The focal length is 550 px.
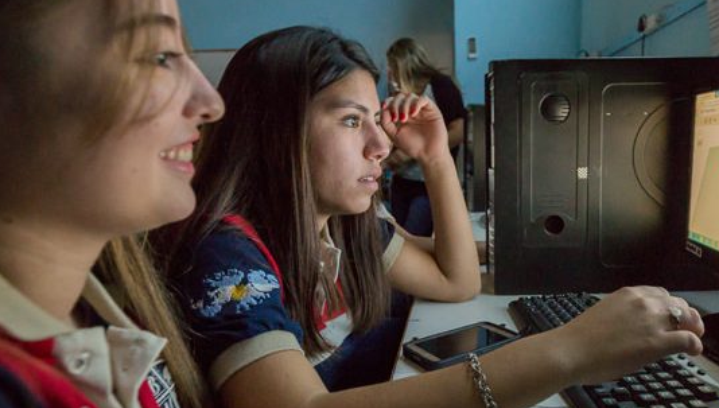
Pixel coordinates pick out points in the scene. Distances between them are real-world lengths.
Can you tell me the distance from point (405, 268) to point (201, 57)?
10.1 feet

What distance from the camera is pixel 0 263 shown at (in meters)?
0.46

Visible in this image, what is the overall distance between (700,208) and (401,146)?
1.91 ft

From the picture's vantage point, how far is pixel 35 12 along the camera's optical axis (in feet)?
1.36

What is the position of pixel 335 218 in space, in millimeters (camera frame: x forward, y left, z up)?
(1094, 44, -29)

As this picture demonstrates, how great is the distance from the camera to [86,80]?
43cm

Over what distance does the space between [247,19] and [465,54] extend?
177cm

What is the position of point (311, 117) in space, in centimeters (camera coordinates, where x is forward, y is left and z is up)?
(88, 7, 14)

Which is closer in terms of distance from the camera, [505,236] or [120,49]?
[120,49]

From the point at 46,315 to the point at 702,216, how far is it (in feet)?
2.72

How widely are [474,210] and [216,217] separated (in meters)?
1.50

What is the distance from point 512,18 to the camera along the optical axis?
2.43 meters

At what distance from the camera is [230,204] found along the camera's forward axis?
0.82m

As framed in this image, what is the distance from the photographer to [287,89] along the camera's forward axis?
2.85ft

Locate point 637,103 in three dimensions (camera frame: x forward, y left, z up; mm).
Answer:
(903, -479, 174)

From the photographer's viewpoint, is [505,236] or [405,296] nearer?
[505,236]

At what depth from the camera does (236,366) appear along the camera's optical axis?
0.60m

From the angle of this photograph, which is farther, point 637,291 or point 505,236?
point 505,236

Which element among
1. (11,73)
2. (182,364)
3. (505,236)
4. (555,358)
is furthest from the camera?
(505,236)

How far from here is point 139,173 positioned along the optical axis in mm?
477

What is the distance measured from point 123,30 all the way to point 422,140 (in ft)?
2.50

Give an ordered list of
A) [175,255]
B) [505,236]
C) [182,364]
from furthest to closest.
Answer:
[505,236], [175,255], [182,364]

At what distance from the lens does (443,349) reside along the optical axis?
29.2 inches
